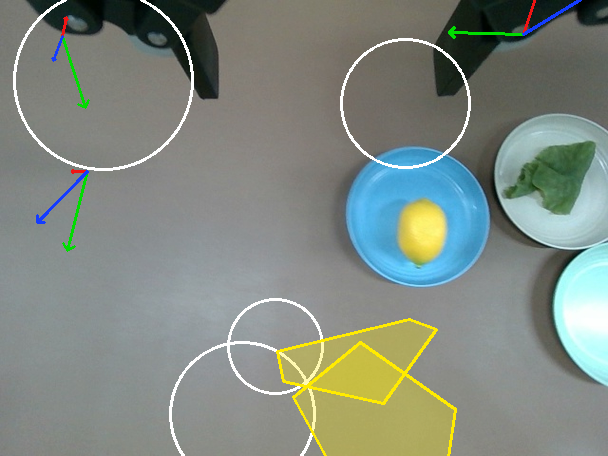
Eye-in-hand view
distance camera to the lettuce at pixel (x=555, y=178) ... 525 millimeters
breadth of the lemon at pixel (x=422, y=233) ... 61 millimeters
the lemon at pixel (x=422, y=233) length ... 87 millimeters
